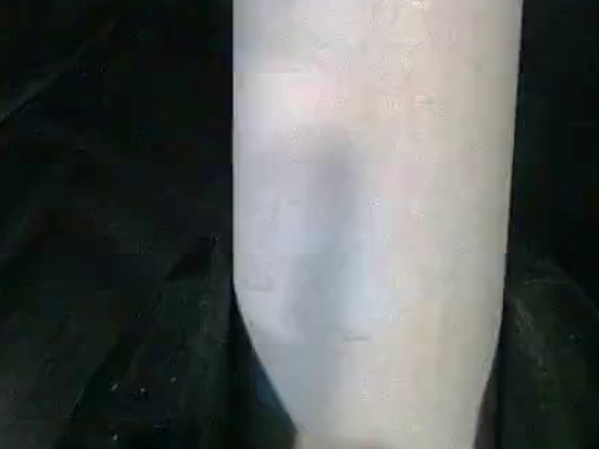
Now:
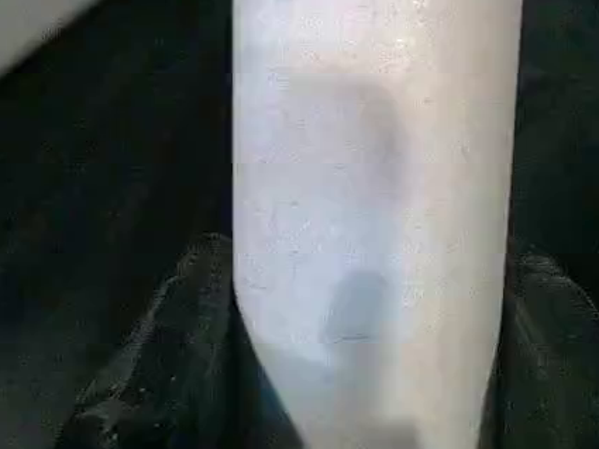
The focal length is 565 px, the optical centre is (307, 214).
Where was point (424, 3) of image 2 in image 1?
moved
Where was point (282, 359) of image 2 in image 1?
moved
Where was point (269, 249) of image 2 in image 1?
moved
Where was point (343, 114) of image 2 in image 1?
moved
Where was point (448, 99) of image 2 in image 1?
moved
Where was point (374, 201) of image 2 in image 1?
moved
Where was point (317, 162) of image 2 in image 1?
moved
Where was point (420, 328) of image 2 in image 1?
moved
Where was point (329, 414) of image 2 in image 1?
moved
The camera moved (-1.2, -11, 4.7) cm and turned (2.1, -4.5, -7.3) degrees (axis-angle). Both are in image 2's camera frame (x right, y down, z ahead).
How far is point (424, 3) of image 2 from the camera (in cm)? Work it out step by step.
In image 1: it moved, so can't triangulate
Estimated depth ~ 7.3 cm
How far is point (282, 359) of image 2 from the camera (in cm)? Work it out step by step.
In image 1: it moved, so can't triangulate
Estimated depth ~ 8.0 cm
